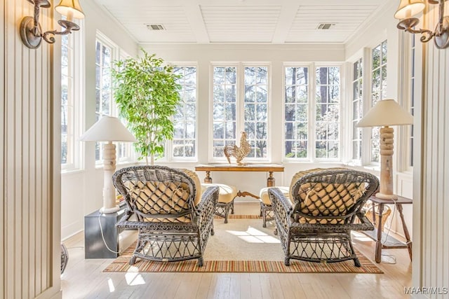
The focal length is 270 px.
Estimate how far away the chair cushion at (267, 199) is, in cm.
337.9
